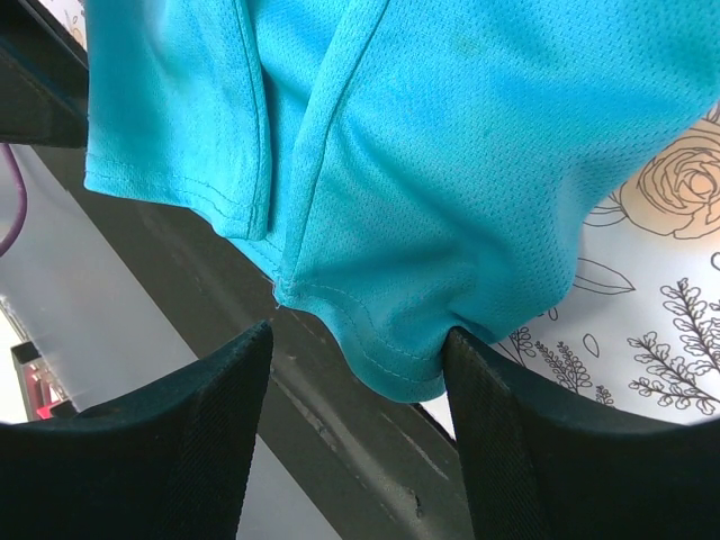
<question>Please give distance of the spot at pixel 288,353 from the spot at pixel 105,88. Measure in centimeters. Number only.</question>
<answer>14.4</answer>
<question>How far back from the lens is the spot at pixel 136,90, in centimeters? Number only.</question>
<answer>19.1</answer>
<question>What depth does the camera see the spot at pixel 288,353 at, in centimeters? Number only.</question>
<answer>21.7</answer>
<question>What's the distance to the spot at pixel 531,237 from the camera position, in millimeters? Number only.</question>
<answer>104</answer>
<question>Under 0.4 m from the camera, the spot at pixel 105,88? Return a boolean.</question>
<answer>True</answer>
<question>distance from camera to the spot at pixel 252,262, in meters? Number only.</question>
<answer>0.210</answer>
